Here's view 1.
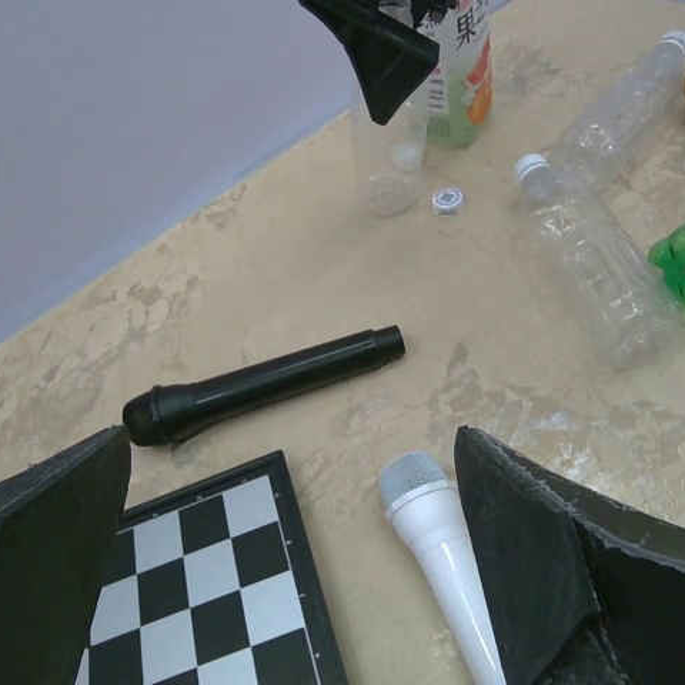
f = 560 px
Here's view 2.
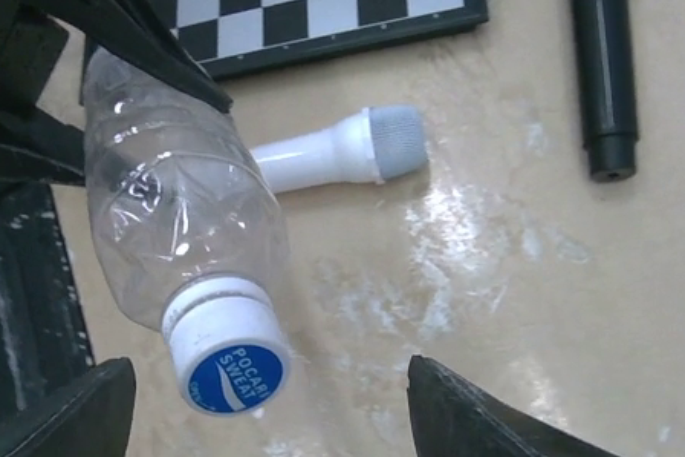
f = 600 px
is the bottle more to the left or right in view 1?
right
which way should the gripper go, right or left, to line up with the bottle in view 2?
left
